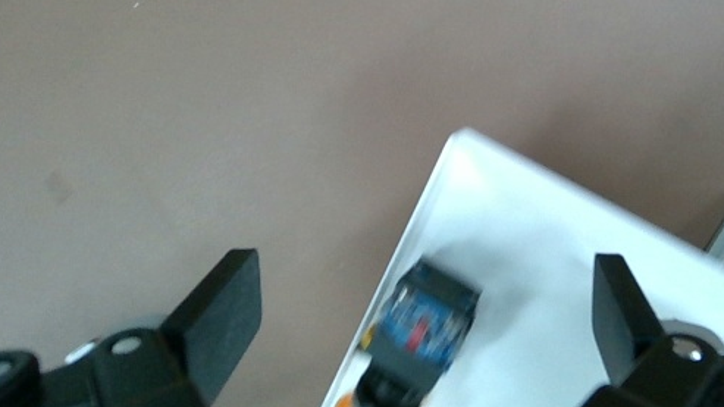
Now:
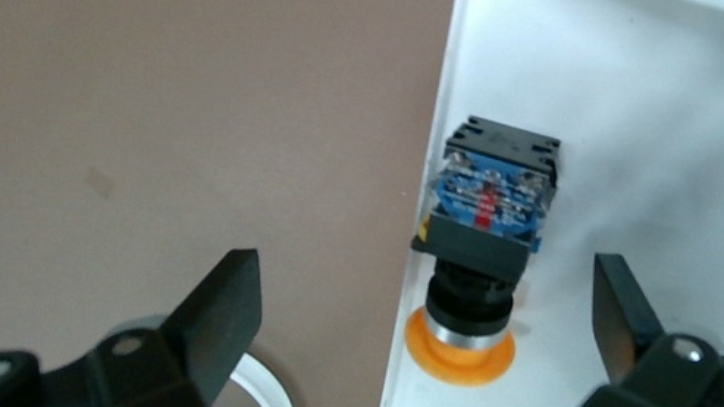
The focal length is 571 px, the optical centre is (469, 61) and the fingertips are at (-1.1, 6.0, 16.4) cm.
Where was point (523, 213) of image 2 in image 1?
[443, 345]
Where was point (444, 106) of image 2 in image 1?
[406, 247]
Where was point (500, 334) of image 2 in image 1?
out of view
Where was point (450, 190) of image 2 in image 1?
[395, 315]
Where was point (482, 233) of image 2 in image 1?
[409, 355]
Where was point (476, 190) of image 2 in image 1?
[415, 319]
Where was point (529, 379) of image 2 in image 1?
out of view
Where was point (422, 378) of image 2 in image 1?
out of view
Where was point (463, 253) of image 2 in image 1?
[392, 366]
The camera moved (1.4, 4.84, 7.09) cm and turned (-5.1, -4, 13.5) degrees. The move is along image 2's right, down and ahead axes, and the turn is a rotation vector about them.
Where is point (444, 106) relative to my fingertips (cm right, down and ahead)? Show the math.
Same point in image 1: (406, 247)
Lens distortion: small
Corrected for the turn = (406, 247) rotated by (5.1, 4, -13.5) degrees = (485, 197)
Shift in y = 197 − 106 = 91 px
Pixels from centre = 197 − 61 = 136 px
Depth = (focal length × move down − pixels from centre × move ahead) ÷ shift = (571 × 4.84 − 136 × 7.09) ÷ 91 = (2763.64 − 964.24) ÷ 91 = 1799.4 ÷ 91 = 19.8 cm
Right of the camera = (x − centre x) × depth ÷ focal length = (444 − 469) × 19.8 ÷ 571 = -0.9 cm
Down from the camera = (y − centre y) × depth ÷ focal length = (106 − 61) × 19.8 ÷ 571 = 1.6 cm
Offset = (right, down, depth) − fingertips = (-0.9, 1.6, 19.8) − (-1.1, 6.0, 16.4) = (0.2, -4.4, 3.4) cm
If I closed now, would that point be between the fingertips? no
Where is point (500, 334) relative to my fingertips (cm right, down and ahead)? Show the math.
Same point in image 1: out of view, so can't triangulate
Depth by eye ≈ 18.6 cm
Right of the camera = (x − centre x) × depth ÷ focal length = (500 − 469) × 18.6 ÷ 571 = 1.0 cm
Down from the camera = (y − centre y) × depth ÷ focal length = (334 − 61) × 18.6 ÷ 571 = 8.9 cm
Offset = (right, down, depth) − fingertips = (1.0, 8.9, 18.6) − (-1.1, 6.0, 16.4) = (2.1, 2.9, 2.2) cm
If I closed now, would that point be between the fingertips? no
